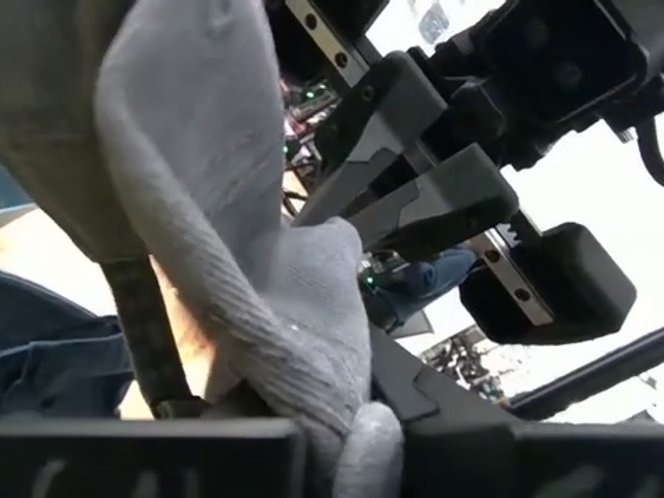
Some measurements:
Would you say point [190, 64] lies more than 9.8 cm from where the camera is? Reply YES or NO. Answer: NO
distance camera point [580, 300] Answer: 17.4 cm
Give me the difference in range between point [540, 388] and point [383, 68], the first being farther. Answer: 51.9 cm
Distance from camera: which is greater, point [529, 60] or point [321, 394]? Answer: point [529, 60]
